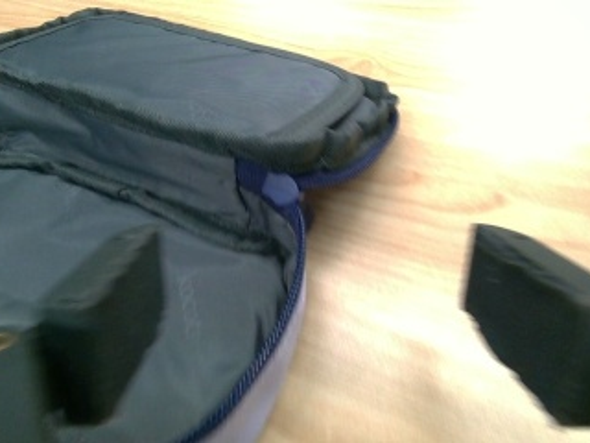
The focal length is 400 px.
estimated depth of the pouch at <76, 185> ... 186 millimetres
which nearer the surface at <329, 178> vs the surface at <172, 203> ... The surface at <329, 178>
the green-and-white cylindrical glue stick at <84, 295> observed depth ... Not in this picture
